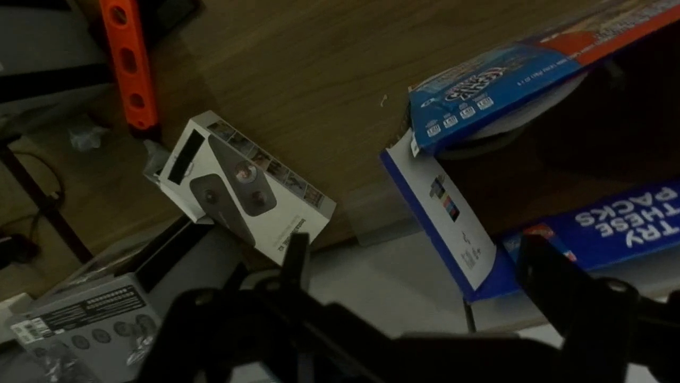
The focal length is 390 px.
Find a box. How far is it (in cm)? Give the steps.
Position in the image: (230, 185)
Endpoints: (220, 223), (270, 155)
Size in the image = √((270 - 220)² + (223 - 155)²) = 84 px
True size ≈ 12.3 cm
Depth = focal length × true size / size in the image = 390 × 12.3 / 84 = 57.1 cm
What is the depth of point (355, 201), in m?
0.588
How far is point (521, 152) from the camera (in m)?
0.517
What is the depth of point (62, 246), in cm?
71.4
